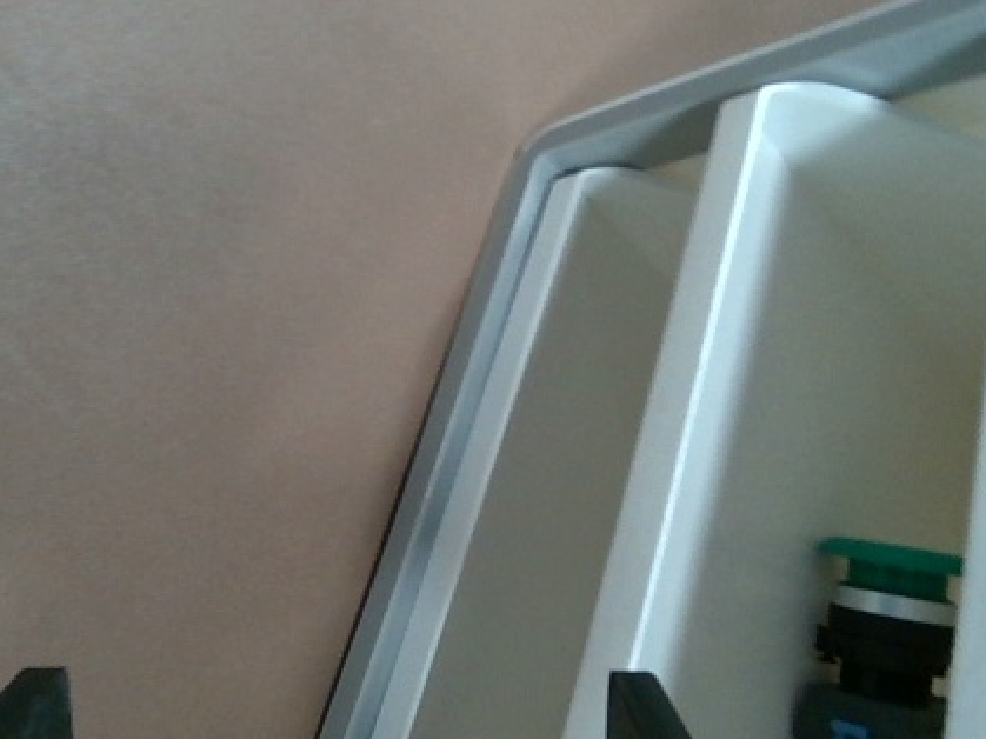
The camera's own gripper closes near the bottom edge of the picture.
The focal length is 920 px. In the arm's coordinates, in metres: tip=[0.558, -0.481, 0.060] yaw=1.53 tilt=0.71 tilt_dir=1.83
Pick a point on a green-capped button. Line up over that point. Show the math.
Green-capped button: at (881, 615)
Where the gripper would land: (178, 666)
Offset right in the picture: about 0.140 m
Offset up in the picture: about 0.008 m
Picture right, in the arm's axes = (cos(yaw), sin(yaw)) = (cos(1.53), sin(1.53)) = (0.041, 0.999)
Picture up, in the arm's axes = (-sin(yaw), cos(yaw)) = (-0.999, 0.041)
Move = offset right * picture right + offset up * picture up = 0.140 * (0.041, 0.999) + 0.008 * (-0.999, 0.041) = (-0.002, 0.140) m
New position = tip + move = (0.558, -0.481) + (-0.002, 0.140) = (0.556, -0.341) m
Distance to move = sqrt((-0.002)^2 + 0.140^2) = 0.140 m
Lined up to begin with (within 0.02 m)? 0.140 >= 0.02, so no
